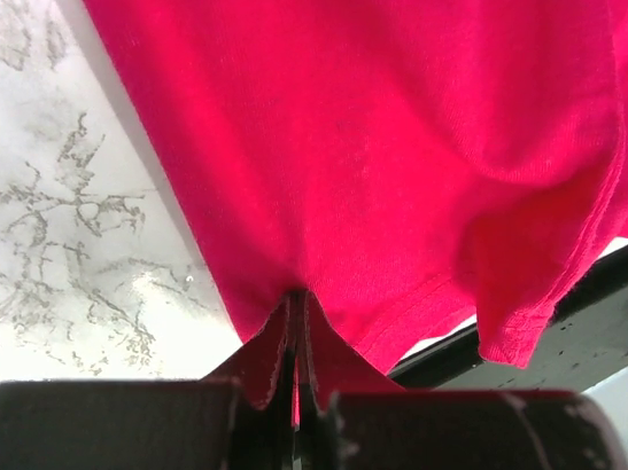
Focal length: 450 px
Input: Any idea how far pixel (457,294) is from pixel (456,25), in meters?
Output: 0.101 meters
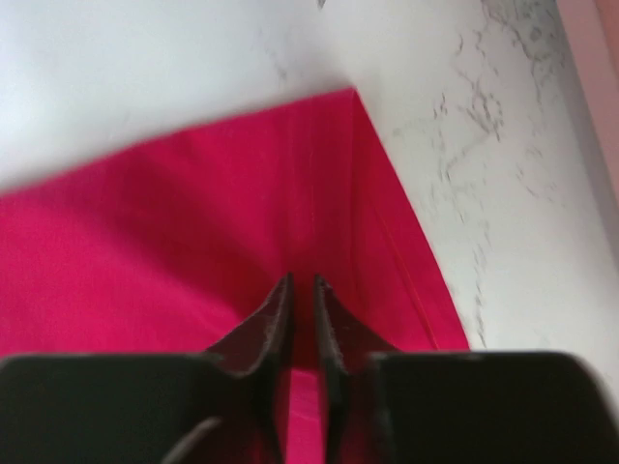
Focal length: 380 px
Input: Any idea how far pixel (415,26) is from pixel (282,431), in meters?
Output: 0.147 meters
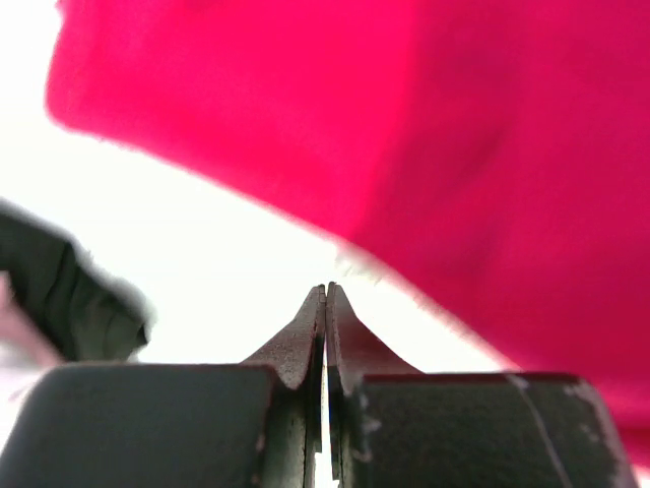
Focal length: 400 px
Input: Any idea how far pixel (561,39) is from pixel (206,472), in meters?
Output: 0.113 meters
